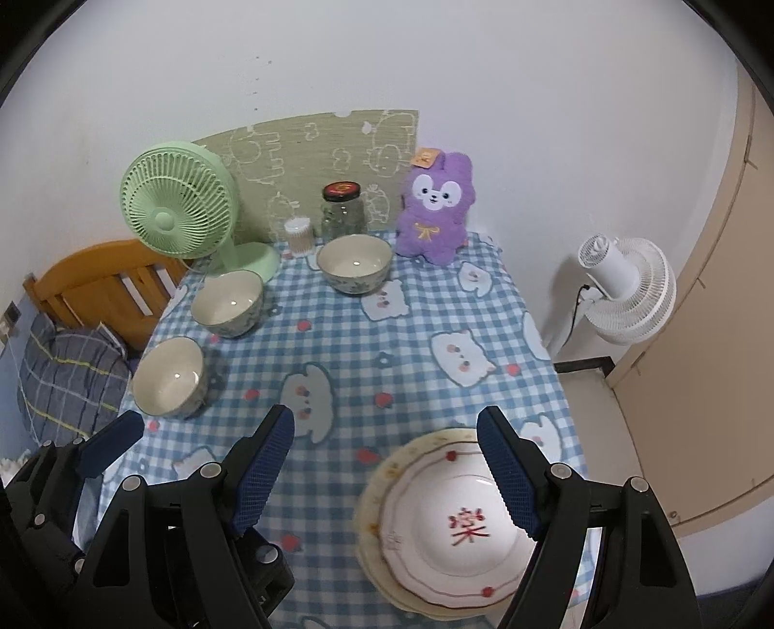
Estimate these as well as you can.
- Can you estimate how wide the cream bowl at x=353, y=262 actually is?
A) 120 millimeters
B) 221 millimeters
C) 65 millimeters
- A
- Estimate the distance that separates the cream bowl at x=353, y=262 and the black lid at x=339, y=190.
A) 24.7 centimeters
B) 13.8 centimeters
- B
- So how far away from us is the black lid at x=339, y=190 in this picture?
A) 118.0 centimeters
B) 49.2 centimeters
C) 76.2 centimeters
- B
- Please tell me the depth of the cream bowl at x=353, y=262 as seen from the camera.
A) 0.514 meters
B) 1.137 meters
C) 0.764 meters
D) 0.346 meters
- A
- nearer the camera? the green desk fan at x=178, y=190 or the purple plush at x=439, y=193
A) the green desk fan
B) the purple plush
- A
